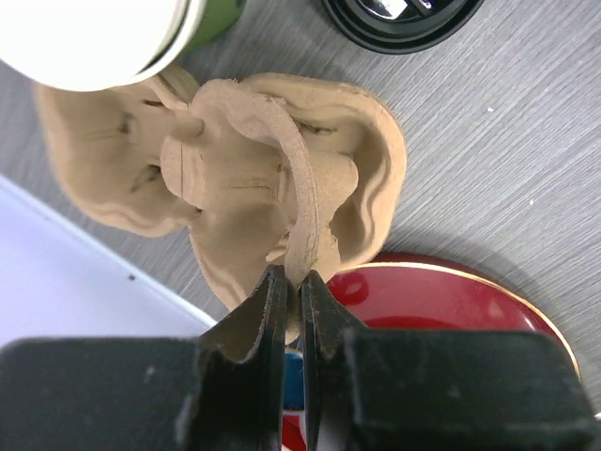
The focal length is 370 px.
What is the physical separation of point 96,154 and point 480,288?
0.282 meters

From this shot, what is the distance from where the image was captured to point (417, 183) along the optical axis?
0.849 feet

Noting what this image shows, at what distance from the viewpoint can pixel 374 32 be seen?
0.601 ft

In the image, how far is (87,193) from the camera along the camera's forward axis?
22.7cm

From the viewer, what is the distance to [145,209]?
231mm

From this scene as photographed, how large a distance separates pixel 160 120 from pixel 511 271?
275 mm

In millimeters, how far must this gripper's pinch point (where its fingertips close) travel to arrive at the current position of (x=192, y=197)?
76

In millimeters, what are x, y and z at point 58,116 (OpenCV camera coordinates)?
(-137, -63, 206)

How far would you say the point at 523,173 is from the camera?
0.794ft

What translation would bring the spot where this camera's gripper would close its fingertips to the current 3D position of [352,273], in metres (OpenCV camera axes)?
(0.044, 0.019, 0.144)

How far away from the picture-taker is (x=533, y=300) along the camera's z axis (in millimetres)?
289

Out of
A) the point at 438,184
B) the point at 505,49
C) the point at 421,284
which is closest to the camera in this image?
the point at 505,49

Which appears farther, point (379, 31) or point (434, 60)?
point (434, 60)

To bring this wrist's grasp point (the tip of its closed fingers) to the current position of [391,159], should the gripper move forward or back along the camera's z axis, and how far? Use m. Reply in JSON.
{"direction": "forward", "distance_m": 0.027}

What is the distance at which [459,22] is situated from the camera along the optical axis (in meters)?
0.180

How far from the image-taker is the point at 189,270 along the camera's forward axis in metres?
0.338

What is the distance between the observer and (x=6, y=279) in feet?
1.101

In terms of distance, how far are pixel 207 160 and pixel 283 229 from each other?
0.169ft

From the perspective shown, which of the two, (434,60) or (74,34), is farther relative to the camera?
(434,60)

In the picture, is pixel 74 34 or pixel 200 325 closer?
pixel 74 34

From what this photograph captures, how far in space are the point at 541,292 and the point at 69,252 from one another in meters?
0.449

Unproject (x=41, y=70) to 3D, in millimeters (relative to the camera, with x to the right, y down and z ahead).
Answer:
(-98, -59, 138)

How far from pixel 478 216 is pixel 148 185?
0.230 metres

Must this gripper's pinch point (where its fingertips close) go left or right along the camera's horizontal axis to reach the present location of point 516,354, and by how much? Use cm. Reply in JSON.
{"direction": "right", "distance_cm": 2.3}

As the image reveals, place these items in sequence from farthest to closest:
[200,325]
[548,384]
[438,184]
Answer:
[200,325], [438,184], [548,384]

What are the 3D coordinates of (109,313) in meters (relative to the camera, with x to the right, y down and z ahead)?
(-0.198, 0.089, 0.378)

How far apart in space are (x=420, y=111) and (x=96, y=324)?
35.1cm
